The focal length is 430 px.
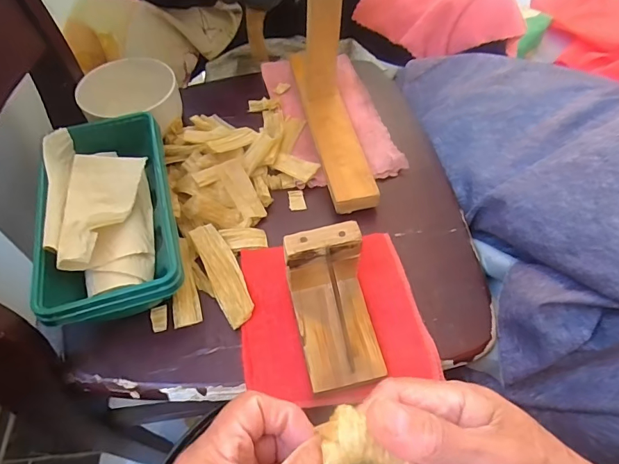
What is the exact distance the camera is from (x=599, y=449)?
15.09 inches

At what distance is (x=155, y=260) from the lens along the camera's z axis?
407mm

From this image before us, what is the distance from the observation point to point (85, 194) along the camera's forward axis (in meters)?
0.422

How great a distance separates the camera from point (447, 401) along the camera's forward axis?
0.222m

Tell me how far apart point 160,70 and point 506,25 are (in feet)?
1.754

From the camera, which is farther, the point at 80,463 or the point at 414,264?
the point at 80,463

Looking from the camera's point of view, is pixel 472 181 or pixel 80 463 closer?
pixel 472 181

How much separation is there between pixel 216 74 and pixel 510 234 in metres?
0.549

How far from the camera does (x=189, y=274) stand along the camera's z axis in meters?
0.408

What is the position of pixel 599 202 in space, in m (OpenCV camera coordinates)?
(0.216, -0.022, 0.321)

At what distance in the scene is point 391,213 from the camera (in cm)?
45.3

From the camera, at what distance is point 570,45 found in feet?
4.181

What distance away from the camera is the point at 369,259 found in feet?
1.327

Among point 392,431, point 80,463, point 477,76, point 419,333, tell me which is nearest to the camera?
point 392,431

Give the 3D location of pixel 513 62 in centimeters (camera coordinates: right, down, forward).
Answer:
(27.2, -22.6, 57.5)

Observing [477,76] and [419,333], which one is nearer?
[419,333]

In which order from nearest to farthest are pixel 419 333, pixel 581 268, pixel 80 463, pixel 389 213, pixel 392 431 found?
pixel 392 431, pixel 581 268, pixel 419 333, pixel 389 213, pixel 80 463

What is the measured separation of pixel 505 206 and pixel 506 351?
0.129m

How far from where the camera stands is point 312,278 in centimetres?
35.9

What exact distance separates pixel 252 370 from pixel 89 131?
307 mm

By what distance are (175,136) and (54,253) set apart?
198 mm

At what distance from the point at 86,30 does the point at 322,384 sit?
1.787ft

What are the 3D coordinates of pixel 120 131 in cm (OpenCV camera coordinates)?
(-20.7, -11.0, 47.3)
